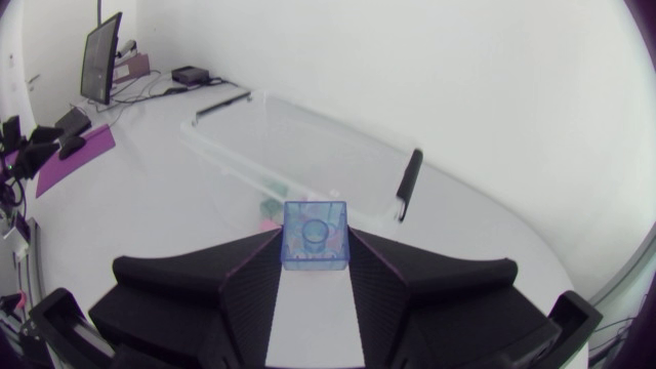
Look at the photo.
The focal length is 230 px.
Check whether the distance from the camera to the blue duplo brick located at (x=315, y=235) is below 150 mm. yes
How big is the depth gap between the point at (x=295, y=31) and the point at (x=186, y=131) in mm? 386
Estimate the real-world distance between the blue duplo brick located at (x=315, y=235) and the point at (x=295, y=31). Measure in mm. 719
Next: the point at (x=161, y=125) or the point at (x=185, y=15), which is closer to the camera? point at (x=161, y=125)
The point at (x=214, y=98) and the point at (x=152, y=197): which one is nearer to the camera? point at (x=152, y=197)
